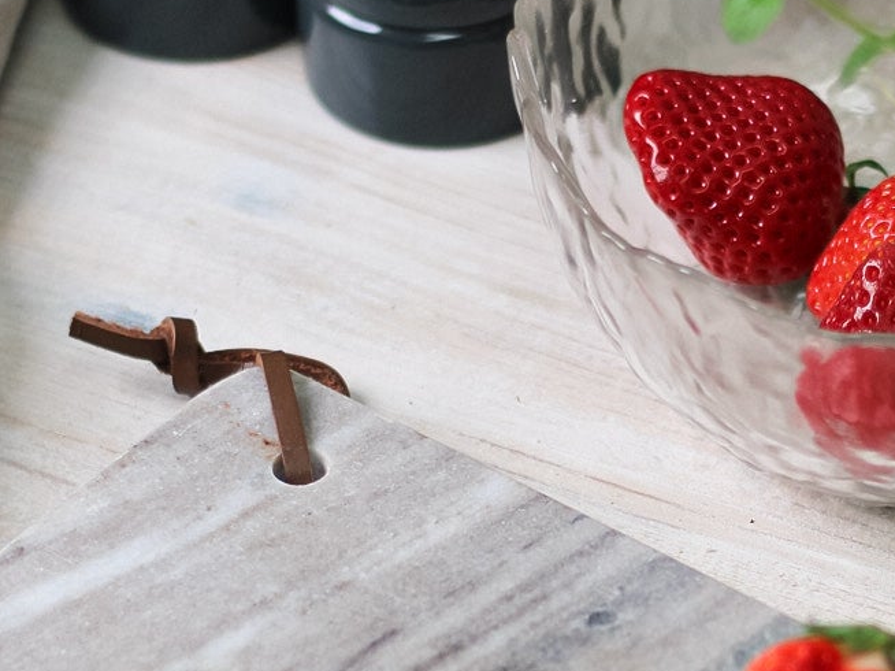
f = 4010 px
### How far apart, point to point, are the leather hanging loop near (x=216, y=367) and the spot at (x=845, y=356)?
135 mm

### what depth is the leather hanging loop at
771 mm

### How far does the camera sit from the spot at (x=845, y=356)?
702 mm

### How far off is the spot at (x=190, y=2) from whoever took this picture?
847 mm

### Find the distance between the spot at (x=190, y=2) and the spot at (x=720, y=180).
152 mm

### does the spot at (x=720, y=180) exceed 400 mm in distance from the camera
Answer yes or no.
yes

